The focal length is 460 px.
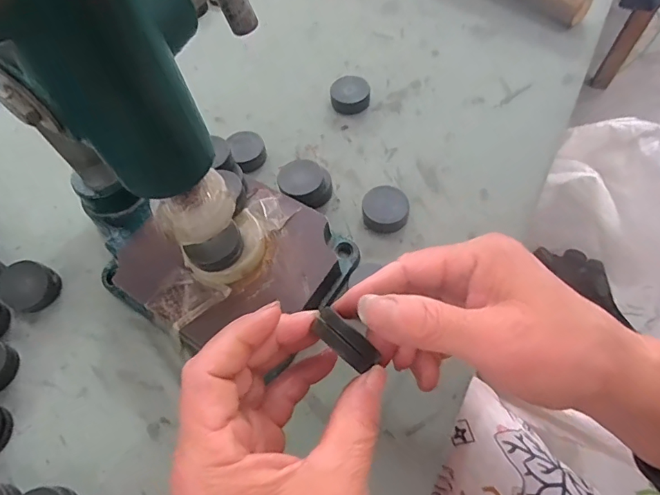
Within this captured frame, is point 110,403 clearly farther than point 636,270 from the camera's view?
No

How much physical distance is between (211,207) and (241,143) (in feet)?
0.47

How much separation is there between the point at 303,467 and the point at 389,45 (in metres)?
0.38

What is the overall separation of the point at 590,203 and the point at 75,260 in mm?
483

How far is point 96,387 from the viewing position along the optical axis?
289 mm

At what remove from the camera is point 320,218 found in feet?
0.98

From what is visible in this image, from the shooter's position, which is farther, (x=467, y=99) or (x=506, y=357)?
(x=467, y=99)

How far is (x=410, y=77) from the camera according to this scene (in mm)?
401

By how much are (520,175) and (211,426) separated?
28.3 centimetres

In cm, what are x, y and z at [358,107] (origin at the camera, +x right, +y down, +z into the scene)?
(2.4, -11.9, 38.7)

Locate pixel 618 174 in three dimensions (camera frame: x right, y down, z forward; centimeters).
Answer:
(32.7, -8.3, 51.5)

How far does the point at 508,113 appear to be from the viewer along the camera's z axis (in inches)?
14.66

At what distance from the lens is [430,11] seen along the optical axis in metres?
0.45

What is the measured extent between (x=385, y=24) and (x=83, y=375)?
394 mm

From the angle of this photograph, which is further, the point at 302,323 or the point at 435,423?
the point at 435,423

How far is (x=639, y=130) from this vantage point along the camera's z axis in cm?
46.5

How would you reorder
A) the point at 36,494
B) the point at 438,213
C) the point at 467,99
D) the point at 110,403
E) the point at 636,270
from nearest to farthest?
the point at 36,494
the point at 110,403
the point at 438,213
the point at 467,99
the point at 636,270

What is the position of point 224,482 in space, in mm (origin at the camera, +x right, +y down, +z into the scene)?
(-36, 80, 156)

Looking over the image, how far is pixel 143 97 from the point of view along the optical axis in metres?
0.17

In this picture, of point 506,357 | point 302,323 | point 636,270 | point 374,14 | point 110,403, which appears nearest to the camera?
point 506,357

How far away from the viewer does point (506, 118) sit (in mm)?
369

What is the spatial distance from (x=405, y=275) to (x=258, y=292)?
0.10 metres

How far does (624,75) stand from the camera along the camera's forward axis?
4.391 ft
